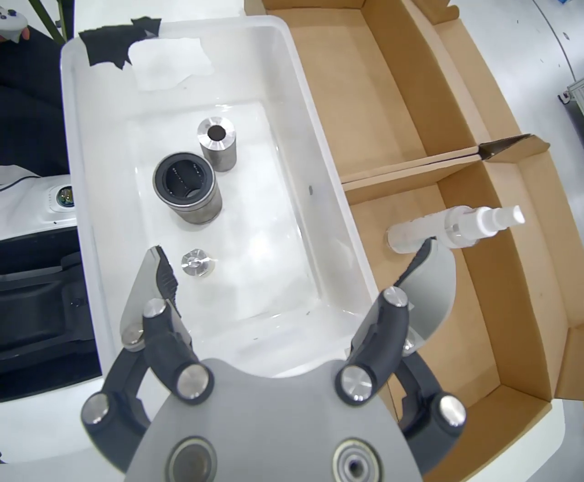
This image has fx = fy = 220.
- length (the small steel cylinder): 58 mm
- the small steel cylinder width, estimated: 34 mm
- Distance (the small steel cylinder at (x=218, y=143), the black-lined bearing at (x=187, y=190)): 67 mm
